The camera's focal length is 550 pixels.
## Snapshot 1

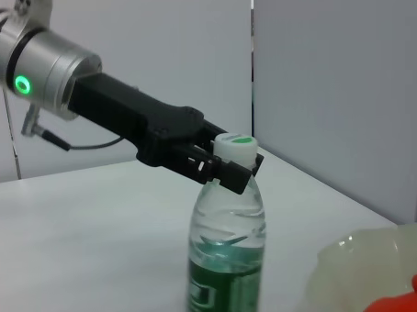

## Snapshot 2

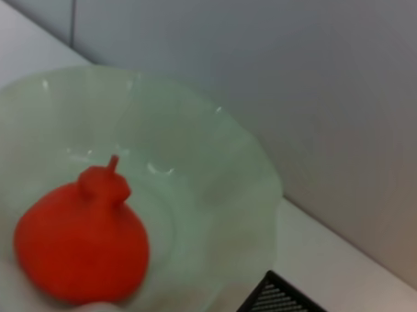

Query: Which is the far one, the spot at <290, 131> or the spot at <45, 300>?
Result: The spot at <290, 131>.
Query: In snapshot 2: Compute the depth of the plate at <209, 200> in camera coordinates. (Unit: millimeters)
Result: 418 mm.
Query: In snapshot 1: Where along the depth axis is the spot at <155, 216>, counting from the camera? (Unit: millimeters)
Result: 711 mm.
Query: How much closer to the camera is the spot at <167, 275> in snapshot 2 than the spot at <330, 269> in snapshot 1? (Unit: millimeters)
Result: 122 mm.
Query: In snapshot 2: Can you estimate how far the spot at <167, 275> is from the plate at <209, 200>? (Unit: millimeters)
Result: 71 mm.
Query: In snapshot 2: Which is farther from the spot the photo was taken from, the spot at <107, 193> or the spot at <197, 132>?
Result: The spot at <197, 132>.
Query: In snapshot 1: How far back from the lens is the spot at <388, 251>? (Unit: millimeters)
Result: 531 mm.
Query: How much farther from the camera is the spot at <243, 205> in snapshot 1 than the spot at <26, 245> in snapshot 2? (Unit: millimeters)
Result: 87 mm.
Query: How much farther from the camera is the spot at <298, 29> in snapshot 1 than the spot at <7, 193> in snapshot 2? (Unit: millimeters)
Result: 443 mm.
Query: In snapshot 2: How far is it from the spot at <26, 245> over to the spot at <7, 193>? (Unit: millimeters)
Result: 64 mm.
